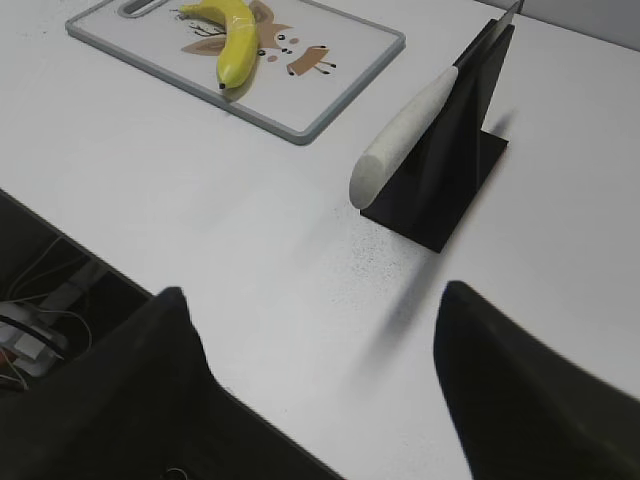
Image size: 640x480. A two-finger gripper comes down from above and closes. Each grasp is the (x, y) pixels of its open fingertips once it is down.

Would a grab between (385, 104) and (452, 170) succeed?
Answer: Yes

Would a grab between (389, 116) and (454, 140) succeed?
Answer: Yes

